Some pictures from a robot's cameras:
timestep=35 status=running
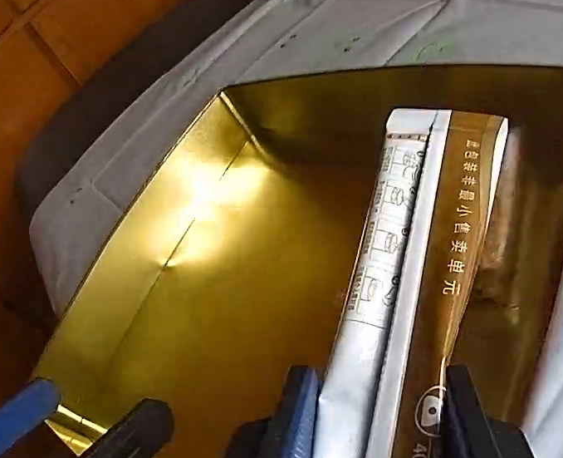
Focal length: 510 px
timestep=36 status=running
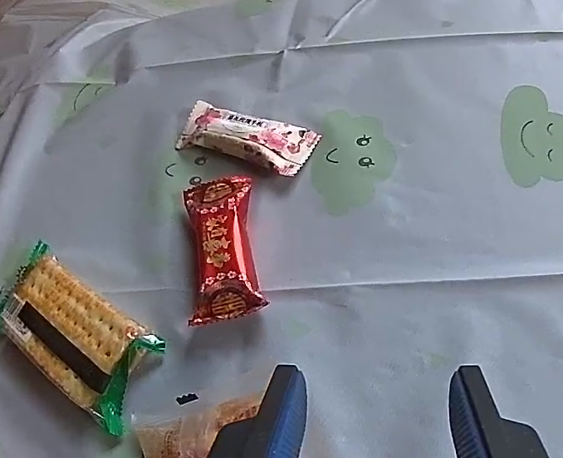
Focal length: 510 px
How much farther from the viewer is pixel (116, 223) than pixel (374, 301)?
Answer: 66mm
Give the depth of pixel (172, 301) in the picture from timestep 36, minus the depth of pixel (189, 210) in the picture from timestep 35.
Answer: -143mm
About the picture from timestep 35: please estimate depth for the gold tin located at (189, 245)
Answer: 373mm
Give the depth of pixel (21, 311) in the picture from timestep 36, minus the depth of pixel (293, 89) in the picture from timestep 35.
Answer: -113mm
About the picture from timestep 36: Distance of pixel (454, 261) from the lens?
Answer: 215mm
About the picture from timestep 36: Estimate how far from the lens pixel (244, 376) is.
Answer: 213mm
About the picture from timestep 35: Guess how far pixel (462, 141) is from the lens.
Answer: 137mm
